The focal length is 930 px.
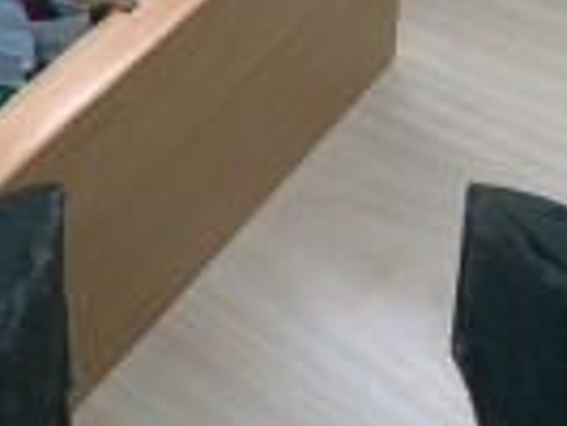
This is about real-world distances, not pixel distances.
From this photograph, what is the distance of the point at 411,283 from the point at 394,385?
2.6 cm

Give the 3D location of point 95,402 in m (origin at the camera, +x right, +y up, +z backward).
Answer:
(-0.041, -0.041, -0.200)

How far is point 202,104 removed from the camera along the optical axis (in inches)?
7.22

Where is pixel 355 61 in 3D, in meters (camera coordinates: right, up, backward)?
(0.018, 0.038, -0.236)

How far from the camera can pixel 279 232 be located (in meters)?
0.226

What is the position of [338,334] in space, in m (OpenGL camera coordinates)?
(0.012, -0.027, -0.208)

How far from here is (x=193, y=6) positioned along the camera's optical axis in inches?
6.49

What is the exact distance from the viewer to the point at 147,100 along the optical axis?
6.55 inches

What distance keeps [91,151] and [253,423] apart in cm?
7.2

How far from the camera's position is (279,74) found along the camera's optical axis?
0.674 feet

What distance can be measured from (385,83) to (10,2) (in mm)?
117

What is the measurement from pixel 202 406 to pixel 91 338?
0.029 meters

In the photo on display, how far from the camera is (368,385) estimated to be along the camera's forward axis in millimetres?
201

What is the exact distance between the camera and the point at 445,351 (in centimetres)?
20.5

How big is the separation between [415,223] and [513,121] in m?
0.042

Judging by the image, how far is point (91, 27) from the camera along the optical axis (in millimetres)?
162

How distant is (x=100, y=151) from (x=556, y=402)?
9.9cm

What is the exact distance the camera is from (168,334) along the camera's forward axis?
20.9 centimetres
